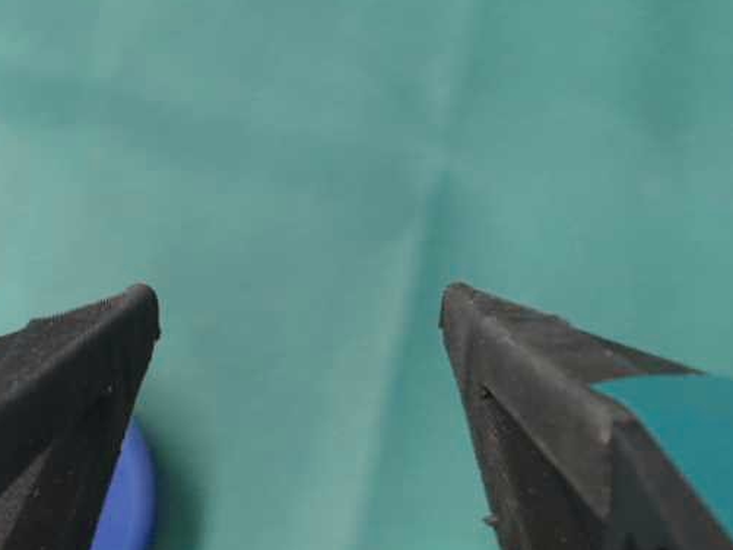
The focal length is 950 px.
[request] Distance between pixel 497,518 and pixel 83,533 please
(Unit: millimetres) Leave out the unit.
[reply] 54
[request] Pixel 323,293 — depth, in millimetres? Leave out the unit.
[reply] 280
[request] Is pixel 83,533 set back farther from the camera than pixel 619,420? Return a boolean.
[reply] true
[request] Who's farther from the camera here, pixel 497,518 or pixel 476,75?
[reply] pixel 476,75
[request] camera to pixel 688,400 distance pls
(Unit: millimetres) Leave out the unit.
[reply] 96
